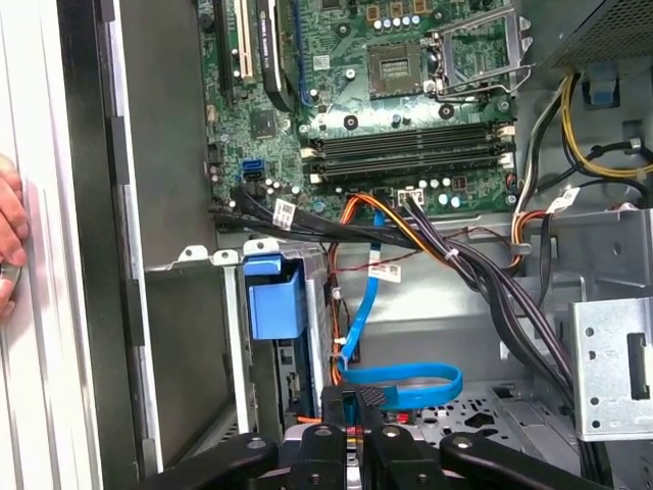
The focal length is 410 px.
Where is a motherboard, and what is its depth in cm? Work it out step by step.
Location: (339, 97)
Endpoints: (206, 109), (514, 109)
Apparent size = 514 − 206 = 308 px
Real size ≈ 24.7 cm
Depth = focal length × real size / apparent size = 410 × 24.7 / 308 = 32.9 cm
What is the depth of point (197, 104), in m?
0.32
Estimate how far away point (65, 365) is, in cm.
38.3
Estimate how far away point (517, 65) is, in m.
0.29
